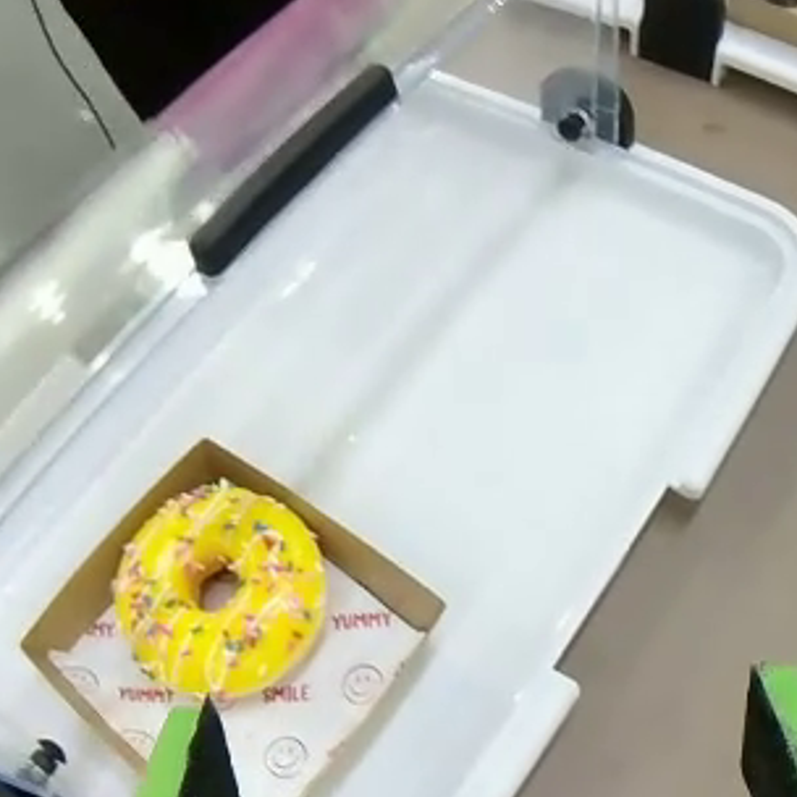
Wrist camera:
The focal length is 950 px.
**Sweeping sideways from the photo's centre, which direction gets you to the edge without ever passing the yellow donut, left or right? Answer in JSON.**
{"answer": "right"}

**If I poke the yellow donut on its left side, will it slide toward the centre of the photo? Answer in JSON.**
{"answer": "yes"}

